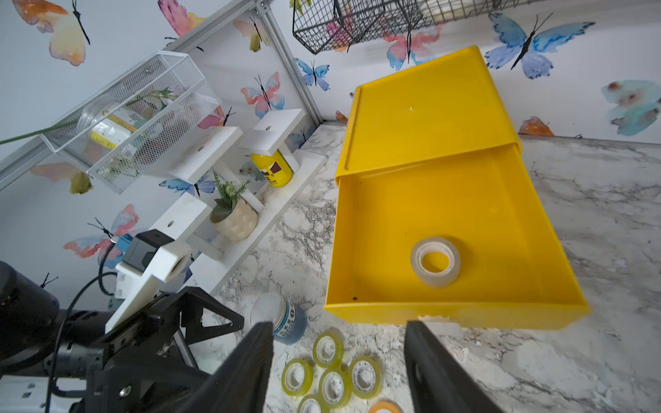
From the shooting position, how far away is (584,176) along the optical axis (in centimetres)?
38.2

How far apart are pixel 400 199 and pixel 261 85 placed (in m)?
0.630

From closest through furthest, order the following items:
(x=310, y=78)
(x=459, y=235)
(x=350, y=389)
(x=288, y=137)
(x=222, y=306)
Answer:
(x=459, y=235) → (x=222, y=306) → (x=350, y=389) → (x=310, y=78) → (x=288, y=137)

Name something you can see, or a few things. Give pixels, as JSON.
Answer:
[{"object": "yellow plastic drawer", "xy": [464, 316]}]

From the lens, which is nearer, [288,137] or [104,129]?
[104,129]

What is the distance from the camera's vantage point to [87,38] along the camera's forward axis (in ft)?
1.504

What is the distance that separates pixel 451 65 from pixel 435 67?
22 millimetres

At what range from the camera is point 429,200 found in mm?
284

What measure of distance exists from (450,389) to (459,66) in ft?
1.192

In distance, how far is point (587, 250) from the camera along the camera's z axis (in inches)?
12.75

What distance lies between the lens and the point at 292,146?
859 millimetres

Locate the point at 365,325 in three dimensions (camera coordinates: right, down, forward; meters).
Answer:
(0.055, 0.186, 0.383)

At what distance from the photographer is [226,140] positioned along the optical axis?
0.489 m

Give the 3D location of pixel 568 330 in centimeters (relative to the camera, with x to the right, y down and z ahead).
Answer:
(29.3, 14.5, 28.6)

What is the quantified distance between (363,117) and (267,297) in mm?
311

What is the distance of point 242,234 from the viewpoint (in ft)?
1.983

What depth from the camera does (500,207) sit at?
0.249 metres

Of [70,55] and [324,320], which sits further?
[70,55]
